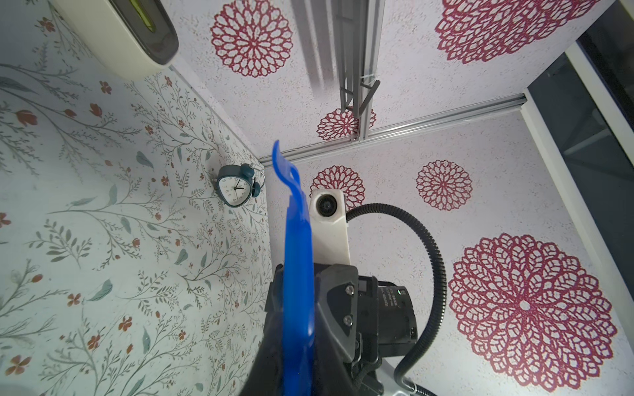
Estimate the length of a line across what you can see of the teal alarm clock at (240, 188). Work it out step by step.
Real size ≈ 8.7 cm
Opposite edges: (239, 165), (242, 204)
Size in pixels = √((242 − 239)² + (204 − 165)²) = 39 px
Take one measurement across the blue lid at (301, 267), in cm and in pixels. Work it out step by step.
Real size ≈ 1.1 cm
Opposite edges: (284, 268), (313, 267)
Size in pixels = √((313 − 284)² + (268 − 267)²) = 29 px
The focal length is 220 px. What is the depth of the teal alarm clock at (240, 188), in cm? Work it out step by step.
Distance = focal length × real size ÷ size in pixels = 220 × 8.7 ÷ 39 = 49.1 cm
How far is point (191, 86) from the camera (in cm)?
49.4
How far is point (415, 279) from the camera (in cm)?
72.9
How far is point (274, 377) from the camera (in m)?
0.061
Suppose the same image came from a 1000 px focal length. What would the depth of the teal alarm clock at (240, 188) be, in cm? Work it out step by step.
Distance = focal length × real size ÷ size in pixels = 1000 × 8.7 ÷ 39 = 223.1 cm
